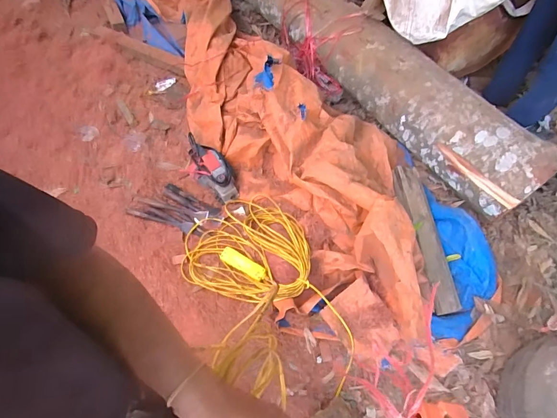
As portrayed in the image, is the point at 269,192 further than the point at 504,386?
Yes

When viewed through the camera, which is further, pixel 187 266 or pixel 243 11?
pixel 243 11

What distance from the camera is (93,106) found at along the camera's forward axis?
206.3cm

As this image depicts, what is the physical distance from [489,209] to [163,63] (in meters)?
1.901

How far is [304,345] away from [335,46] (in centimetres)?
147.2

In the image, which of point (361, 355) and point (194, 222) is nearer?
point (361, 355)

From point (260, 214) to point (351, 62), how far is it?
0.905 m

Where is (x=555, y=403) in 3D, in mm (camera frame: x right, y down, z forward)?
(836, 588, 1078)

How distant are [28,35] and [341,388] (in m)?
2.666

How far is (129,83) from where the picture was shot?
6.738 feet

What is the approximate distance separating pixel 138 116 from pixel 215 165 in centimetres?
68.7

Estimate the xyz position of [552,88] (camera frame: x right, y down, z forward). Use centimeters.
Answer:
(131.3, -57.5, 170.9)

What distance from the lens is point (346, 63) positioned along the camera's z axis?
181.1 cm

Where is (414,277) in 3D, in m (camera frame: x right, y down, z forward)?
(0.451, 0.226, 1.180)

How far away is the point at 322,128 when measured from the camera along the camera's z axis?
1.623 m

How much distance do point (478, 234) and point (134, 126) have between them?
1.737 m

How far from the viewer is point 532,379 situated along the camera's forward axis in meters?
1.143

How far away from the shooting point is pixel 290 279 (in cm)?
134.4

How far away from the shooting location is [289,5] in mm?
2052

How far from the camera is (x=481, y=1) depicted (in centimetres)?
157.0

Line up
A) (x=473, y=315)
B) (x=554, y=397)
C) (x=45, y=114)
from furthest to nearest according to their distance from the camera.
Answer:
(x=45, y=114) → (x=473, y=315) → (x=554, y=397)

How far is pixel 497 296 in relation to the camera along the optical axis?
143.7 centimetres

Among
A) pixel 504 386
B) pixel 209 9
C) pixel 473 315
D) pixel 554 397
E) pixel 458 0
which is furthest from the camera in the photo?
pixel 209 9
